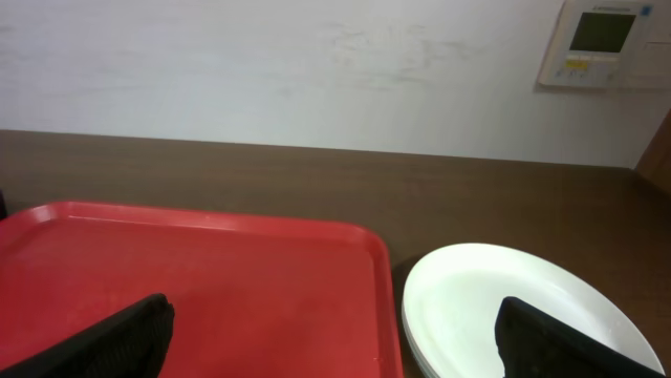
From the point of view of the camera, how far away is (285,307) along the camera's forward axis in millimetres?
307

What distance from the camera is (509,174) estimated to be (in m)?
0.585

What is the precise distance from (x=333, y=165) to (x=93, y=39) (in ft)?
1.449

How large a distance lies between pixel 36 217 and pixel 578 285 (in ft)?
1.878

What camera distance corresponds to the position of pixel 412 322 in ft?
0.909

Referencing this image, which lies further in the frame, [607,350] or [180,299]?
[180,299]

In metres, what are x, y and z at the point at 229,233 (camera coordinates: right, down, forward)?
(-0.120, 0.053, 0.394)

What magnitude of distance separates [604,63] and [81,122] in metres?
0.906

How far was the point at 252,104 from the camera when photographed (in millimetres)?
598

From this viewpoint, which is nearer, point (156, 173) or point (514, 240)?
point (514, 240)

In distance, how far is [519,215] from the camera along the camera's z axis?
470 mm

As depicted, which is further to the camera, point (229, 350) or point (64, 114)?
point (64, 114)

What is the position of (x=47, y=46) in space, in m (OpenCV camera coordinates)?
(-0.469, -0.232, 0.555)

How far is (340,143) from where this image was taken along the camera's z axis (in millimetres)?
632

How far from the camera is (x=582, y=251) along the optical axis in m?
0.410

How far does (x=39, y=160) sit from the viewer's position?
520 millimetres

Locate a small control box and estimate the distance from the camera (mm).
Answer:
[601, 42], 527 mm

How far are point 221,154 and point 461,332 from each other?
45.4cm
